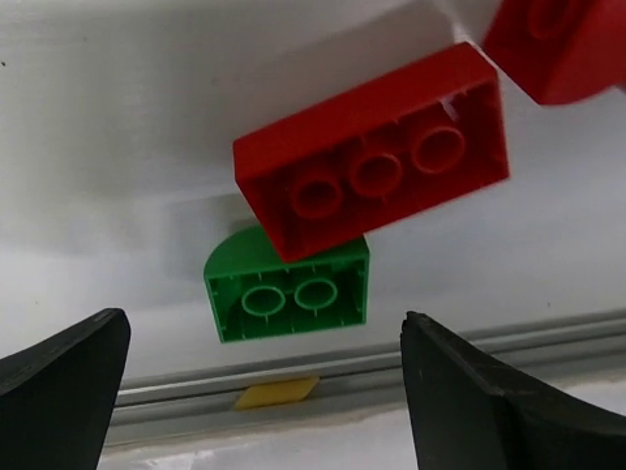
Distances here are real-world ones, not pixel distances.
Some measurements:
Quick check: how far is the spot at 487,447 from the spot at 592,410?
The distance of the spot at 487,447 from the spot at 592,410 is about 0.7 inches.
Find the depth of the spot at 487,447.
The spot at 487,447 appears at a camera distance of 3.2 inches.
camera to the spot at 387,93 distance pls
The range from the camera to the spot at 387,93 is 4.9 inches.
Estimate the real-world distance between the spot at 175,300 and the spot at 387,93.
The straight-line distance between the spot at 175,300 and the spot at 387,93 is 4.1 inches.
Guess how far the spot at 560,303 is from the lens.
The camera sees the spot at 560,303 at a depth of 8.4 inches.
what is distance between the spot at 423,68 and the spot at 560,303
distance from the spot at 423,68 to the spot at 560,303 is roughly 5.2 inches
